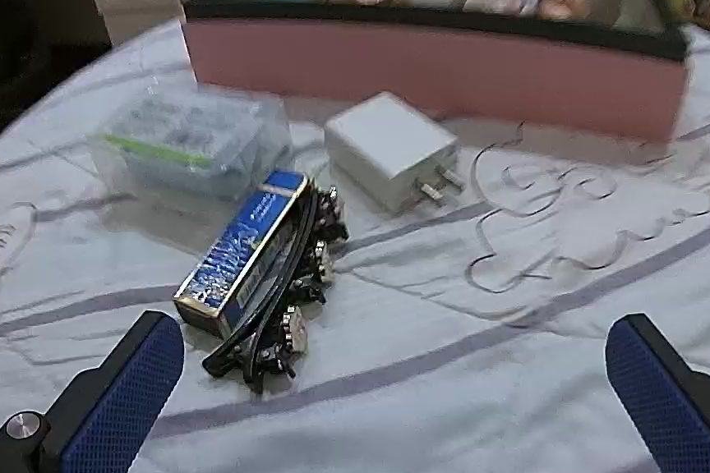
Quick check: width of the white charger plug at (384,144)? 5.7 cm
